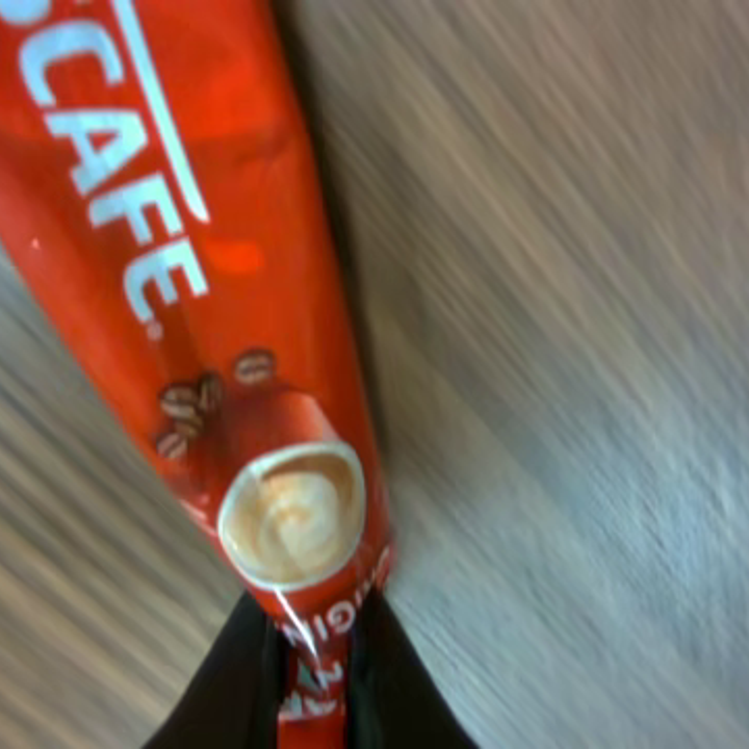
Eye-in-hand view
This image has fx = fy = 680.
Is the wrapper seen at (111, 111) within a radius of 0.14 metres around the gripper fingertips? Yes.
